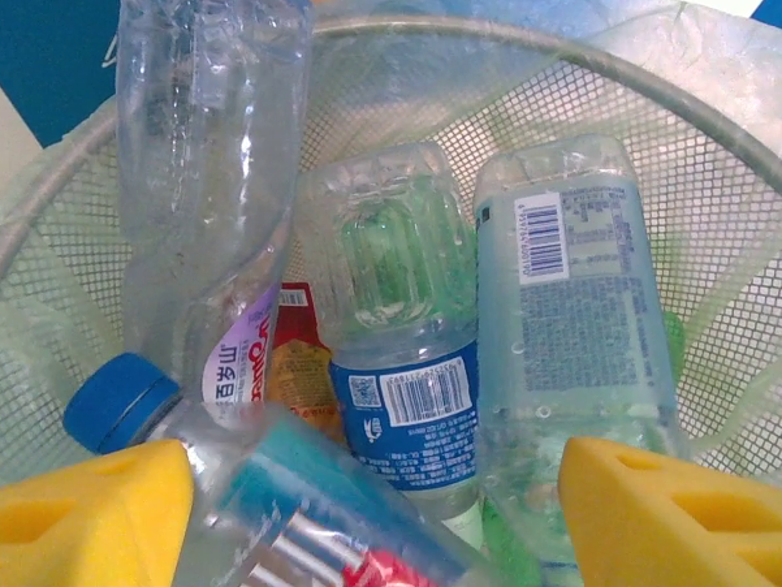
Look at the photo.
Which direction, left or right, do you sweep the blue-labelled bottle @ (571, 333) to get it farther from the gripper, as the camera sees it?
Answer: Right
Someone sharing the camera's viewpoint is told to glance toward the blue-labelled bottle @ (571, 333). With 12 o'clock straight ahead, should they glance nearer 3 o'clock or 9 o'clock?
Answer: 3 o'clock
